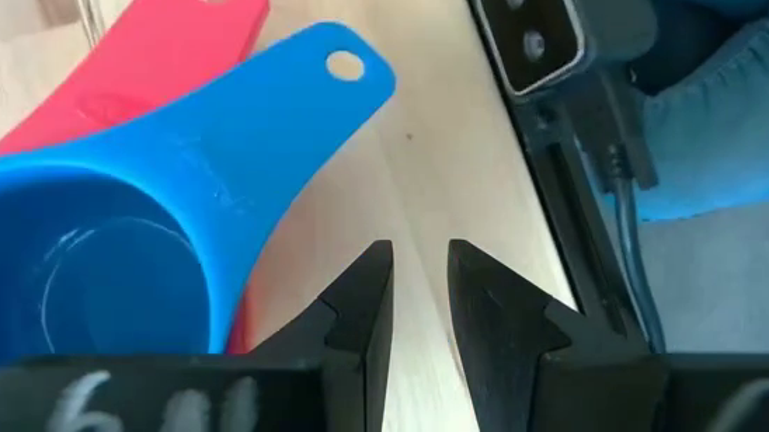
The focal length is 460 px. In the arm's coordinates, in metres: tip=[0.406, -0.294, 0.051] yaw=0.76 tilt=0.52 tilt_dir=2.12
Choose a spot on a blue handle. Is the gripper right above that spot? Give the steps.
Blue handle: at (303, 96)
Spot straight below the gripper: (394, 260)
Error right in the picture ≈ -0.030 m
Error up in the picture ≈ 0.041 m
Picture right, in the arm's axes = (cos(yaw), sin(yaw)) = (cos(0.76), sin(0.76)) = (0.725, 0.689)
Picture up, in the arm's axes = (-sin(yaw), cos(yaw)) = (-0.689, 0.725)
Move = error right * picture right + error up * picture up = -0.030 * (0.725, 0.689) + 0.041 * (-0.689, 0.725) = (-0.050, 0.009) m
Target = tip + move = (0.406, -0.294) + (-0.050, 0.009) = (0.356, -0.285) m
Length of the move = sqrt((-0.050)^2 + 0.009^2) = 0.051 m
Lined up (within 0.02 m)? 0.051 >= 0.02, so no
